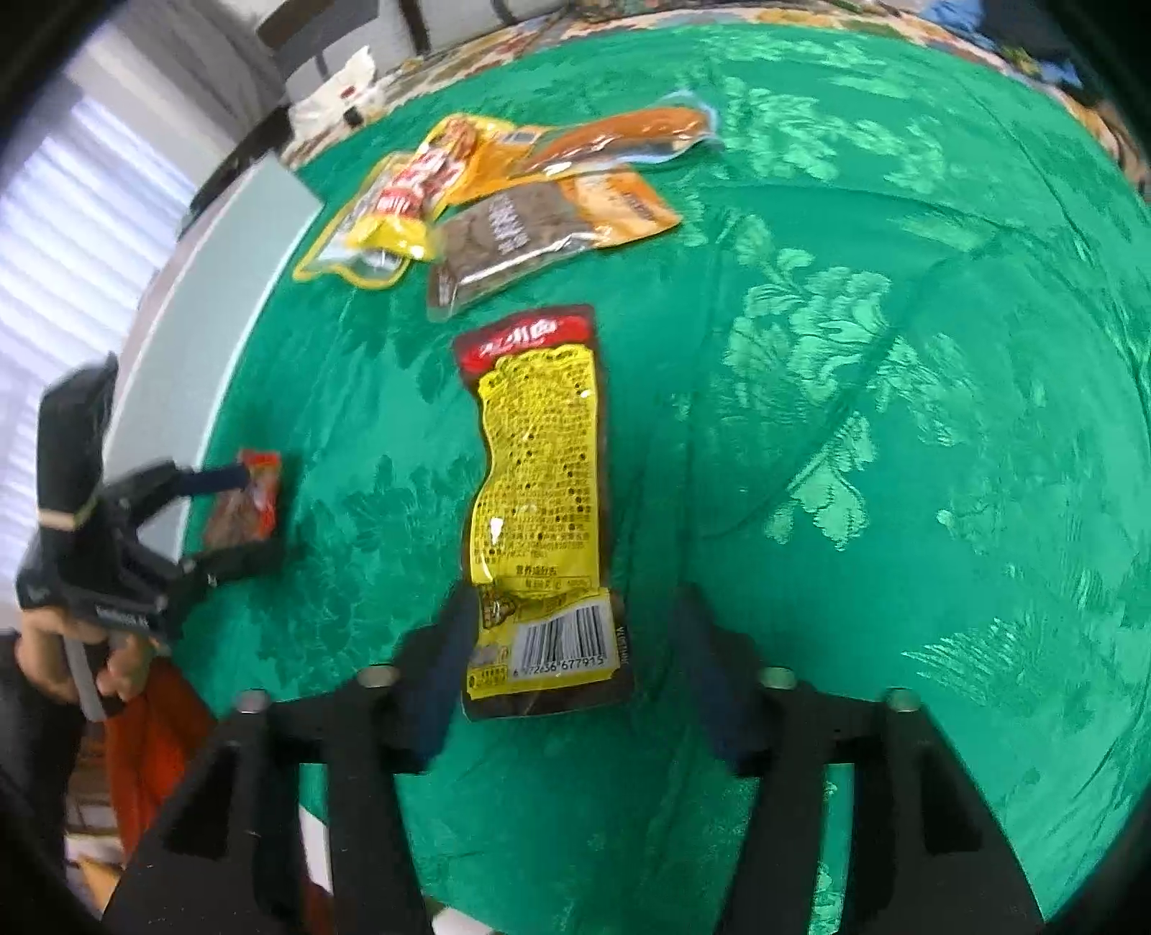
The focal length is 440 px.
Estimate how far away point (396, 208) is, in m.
0.218
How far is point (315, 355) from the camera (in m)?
0.250
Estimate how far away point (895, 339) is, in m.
0.126
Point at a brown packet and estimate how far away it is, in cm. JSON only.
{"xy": [553, 647], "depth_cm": 12.8}
